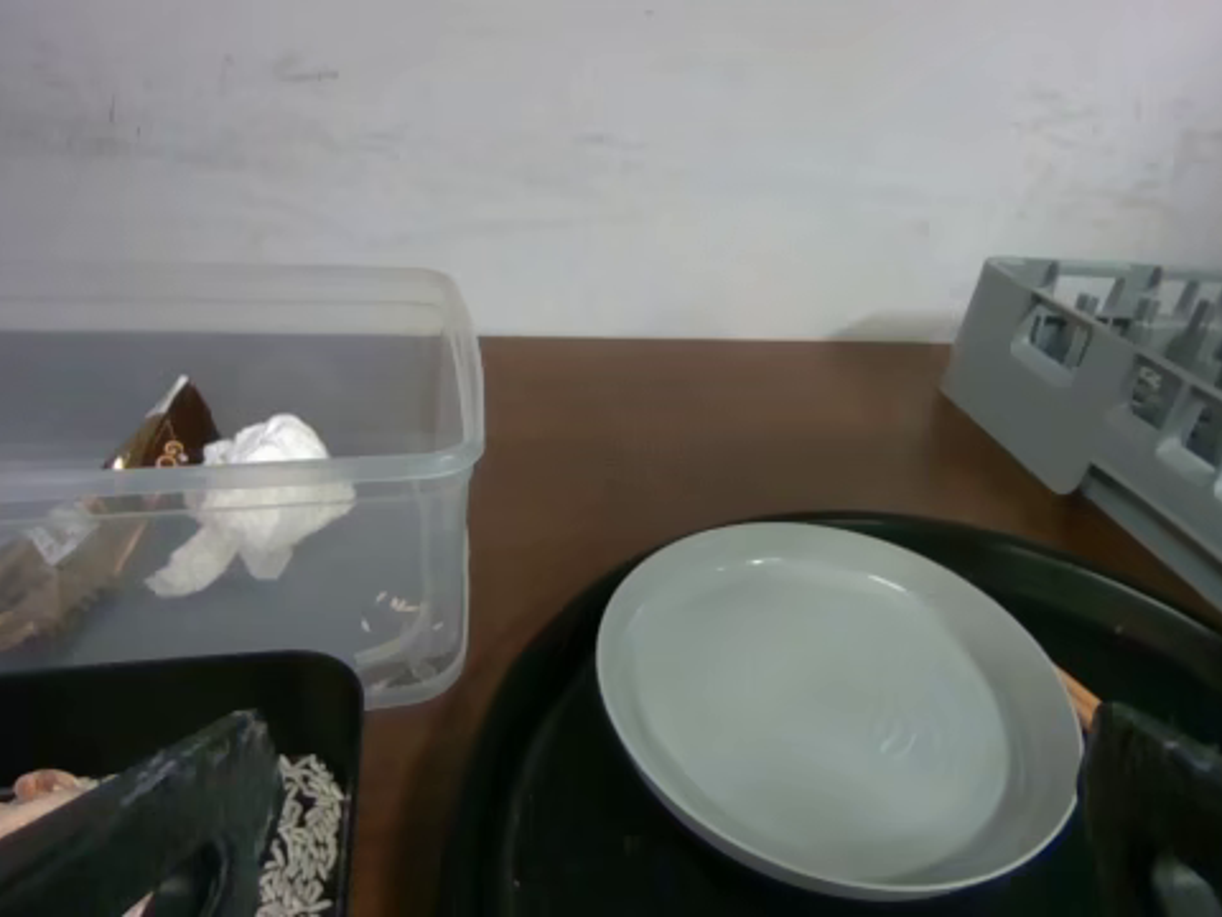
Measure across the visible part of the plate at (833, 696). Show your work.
Physical size ≈ 18.6 cm
Opposite edges: (606, 610), (1067, 815)
Size in the image = sqrt((1067 - 606)^2 + (815 - 610)^2) = 505 px
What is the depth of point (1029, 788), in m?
0.307
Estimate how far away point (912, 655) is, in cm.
36.6
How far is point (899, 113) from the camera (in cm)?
62.3
